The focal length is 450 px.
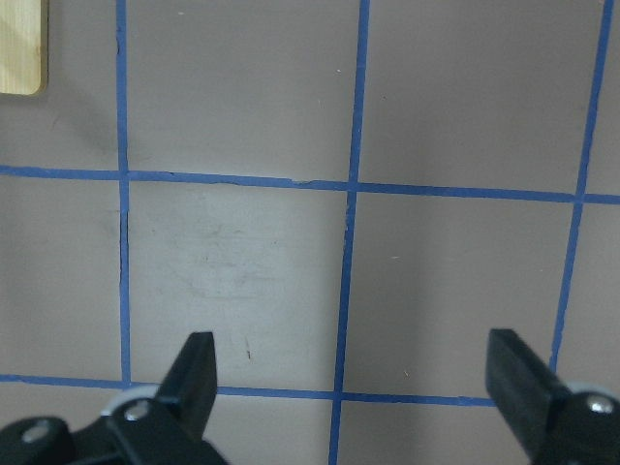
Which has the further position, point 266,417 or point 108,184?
point 266,417

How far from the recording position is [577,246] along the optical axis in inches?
19.14

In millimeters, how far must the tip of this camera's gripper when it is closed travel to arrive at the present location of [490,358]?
46

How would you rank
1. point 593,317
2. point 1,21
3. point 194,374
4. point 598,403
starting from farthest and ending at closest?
point 593,317 → point 1,21 → point 194,374 → point 598,403

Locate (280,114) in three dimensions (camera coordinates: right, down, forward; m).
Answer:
(-0.038, -0.119, 0.464)

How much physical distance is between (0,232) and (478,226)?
511mm

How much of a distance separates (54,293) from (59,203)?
99mm

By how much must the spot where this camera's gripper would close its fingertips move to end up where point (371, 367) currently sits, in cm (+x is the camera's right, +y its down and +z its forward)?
(4.9, 11.5, 35.1)

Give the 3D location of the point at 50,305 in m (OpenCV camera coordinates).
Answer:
(-0.294, 0.082, 0.497)

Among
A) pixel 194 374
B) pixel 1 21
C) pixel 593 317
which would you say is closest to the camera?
pixel 194 374

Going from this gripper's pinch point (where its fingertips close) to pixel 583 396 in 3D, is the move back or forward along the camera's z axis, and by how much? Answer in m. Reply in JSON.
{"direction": "back", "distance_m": 0.053}

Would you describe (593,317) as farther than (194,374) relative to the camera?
Yes

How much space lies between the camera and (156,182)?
47.5 cm

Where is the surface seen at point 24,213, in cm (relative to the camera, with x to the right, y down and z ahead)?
(-31.2, -1.8, 48.0)

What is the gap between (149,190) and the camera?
0.477 meters

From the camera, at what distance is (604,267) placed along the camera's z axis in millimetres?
490

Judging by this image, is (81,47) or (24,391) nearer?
(81,47)

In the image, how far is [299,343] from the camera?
505 mm

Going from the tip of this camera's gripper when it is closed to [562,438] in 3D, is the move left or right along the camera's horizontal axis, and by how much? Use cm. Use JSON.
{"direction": "right", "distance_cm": 3.4}

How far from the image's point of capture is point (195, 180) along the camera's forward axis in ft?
1.558

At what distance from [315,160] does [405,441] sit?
0.339 metres

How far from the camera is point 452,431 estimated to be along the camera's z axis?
523mm

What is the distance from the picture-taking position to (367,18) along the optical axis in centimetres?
44.9

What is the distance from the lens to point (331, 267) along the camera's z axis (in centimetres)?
49.0

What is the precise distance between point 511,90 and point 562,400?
42.1 centimetres

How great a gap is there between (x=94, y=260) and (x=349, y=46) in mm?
350

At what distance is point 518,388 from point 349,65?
39.5 centimetres
